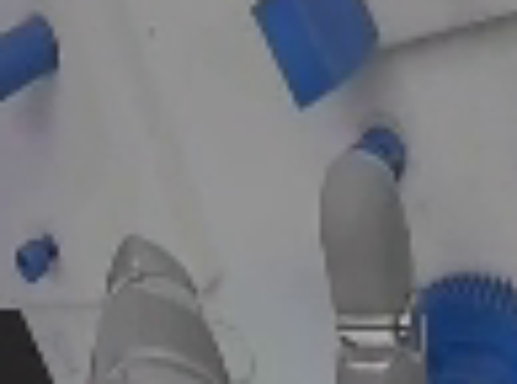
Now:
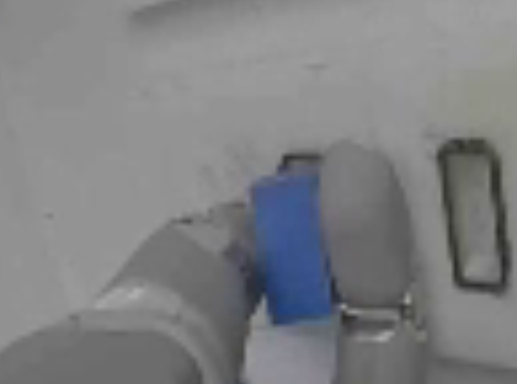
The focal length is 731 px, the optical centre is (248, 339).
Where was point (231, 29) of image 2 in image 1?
out of view
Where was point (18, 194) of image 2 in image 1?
[116, 16]
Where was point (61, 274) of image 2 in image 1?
[167, 97]
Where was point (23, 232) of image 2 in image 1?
[123, 60]
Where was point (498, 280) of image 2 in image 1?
out of view
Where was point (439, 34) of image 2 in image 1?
out of view
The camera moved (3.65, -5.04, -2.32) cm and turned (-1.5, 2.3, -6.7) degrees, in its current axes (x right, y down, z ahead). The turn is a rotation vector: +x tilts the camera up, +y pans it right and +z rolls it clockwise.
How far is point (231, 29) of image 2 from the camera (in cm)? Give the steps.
Same point in image 1: out of view, so can't triangulate
Depth by eye ~ 15.2 cm
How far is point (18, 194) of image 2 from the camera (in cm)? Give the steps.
Same point in image 1: (116, 16)
Lens distortion: too large to triangulate
Depth by eye ~ 22.8 cm
